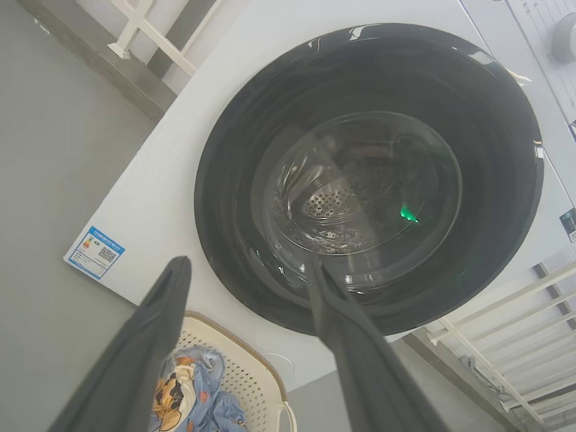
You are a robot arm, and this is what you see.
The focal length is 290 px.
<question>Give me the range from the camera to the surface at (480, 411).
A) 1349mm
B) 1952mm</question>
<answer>B)</answer>
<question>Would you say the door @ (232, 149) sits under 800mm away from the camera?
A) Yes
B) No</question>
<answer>A)</answer>
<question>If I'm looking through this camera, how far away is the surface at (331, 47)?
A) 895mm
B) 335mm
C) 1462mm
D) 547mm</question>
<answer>B)</answer>
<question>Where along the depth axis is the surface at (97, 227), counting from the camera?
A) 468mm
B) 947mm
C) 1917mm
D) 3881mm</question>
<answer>A)</answer>
